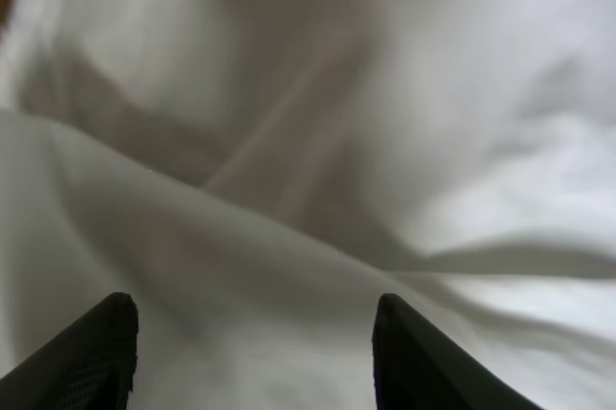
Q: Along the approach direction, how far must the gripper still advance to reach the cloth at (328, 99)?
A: Approximately 8.9 centimeters.
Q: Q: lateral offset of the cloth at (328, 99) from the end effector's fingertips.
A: Right by 2.9 centimeters.
